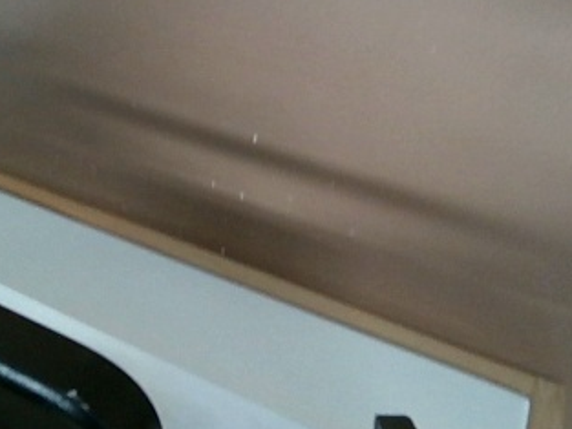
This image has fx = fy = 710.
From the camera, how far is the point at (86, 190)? Roughly 31.9 cm.
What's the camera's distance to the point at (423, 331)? The depth is 28.4 cm.
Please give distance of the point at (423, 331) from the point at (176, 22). I get 15.2 cm.
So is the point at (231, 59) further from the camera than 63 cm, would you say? No
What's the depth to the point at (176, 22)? About 25.9 cm.
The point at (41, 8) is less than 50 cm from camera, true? Yes
